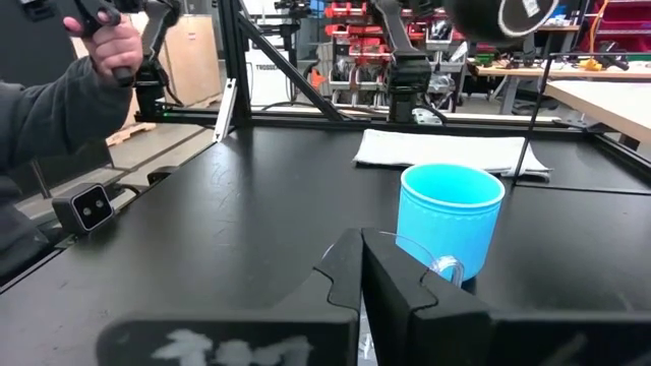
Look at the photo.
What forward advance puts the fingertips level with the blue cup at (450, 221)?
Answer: 13.9 cm
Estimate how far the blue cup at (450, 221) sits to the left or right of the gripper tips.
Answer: 8.8 cm to the right
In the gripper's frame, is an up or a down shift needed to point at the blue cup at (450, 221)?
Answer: down
